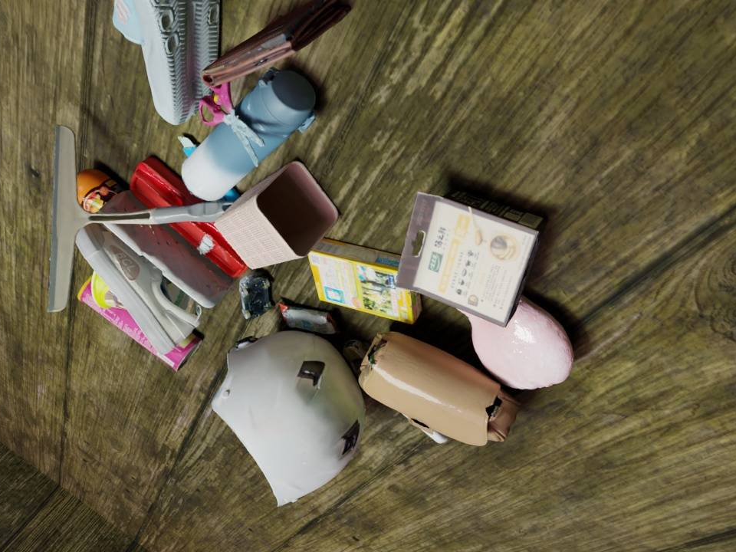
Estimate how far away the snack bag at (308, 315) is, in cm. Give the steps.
Opposite edges: (280, 312), (338, 327)
Real span parallel to the image plane ≈ 8.4 cm
Span in pixels = √((338 - 280)² + (327 - 312)²) = 60 px
Focal length ≈ 700 px
Depth = focal length × real span / span in pixels = 700 × 8.4 / 60 = 98.0 cm
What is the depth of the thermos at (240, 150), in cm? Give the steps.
Opposite edges: (306, 78), (194, 196)
Real span parallel to the image plane ≈ 18.2 cm
Span in pixels = √((306 - 194)² + (196 - 78)²) = 163 px
Depth = focal length × real span / span in pixels = 700 × 18.2 / 163 = 78.2 cm
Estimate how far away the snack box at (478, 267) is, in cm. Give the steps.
Opposite edges: (406, 234), (527, 273)
Real span parallel to the image plane ≈ 13.1 cm
Span in pixels = √((527 - 406)² + (273 - 234)²) = 127 px
Depth = focal length × real span / span in pixels = 700 × 13.1 / 127 = 72.2 cm
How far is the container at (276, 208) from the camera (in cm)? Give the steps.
Opposite edges: (237, 254), (323, 189)
Real span parallel to the image plane ≈ 12.9 cm
Span in pixels = √((323 - 237)² + (254 - 189)²) = 108 px
Depth = focal length × real span / span in pixels = 700 × 12.9 / 108 = 83.6 cm
